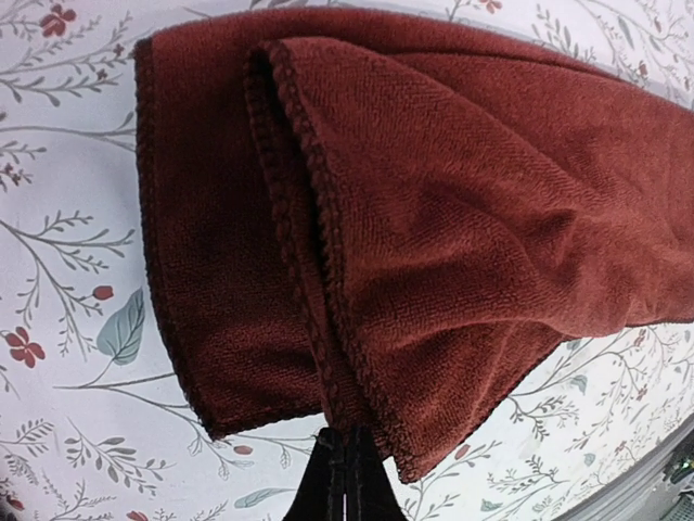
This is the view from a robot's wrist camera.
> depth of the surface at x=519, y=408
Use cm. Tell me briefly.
The depth is 18.2 cm.
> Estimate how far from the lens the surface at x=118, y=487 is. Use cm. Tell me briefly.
13.1 cm from the camera.
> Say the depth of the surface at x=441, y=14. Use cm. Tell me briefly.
Maybe 12.3 cm.
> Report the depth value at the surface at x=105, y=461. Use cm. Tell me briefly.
Looks like 12.7 cm.
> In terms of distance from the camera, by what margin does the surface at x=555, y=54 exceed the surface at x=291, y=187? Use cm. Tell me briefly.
The surface at x=555, y=54 is 3.6 cm farther back.
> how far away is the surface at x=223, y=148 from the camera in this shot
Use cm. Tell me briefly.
10.6 cm or so.
